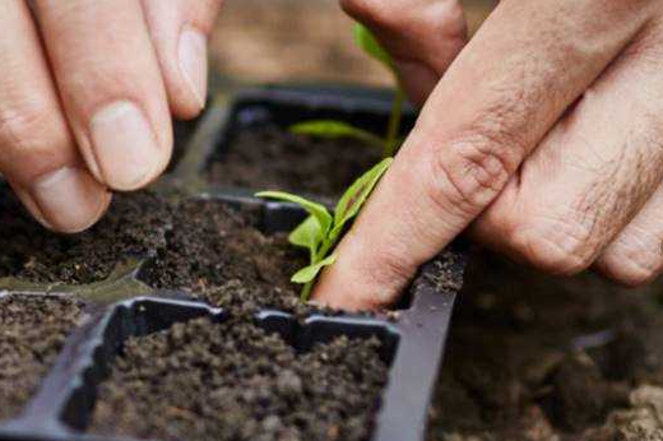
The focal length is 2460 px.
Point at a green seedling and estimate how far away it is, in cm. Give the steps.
Position in the image: (357, 191)
Edge pixels: (302, 298), (385, 50)
Span in the image = sqrt((385 - 302)^2 + (298 - 50)^2) = 262 px
True span ≈ 4.5 cm
Depth = focal length * true span / span in the image = 2460 * 4.5 / 262 = 42.3 cm
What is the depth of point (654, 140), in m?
0.401
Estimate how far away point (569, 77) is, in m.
0.394
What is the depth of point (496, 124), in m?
0.396
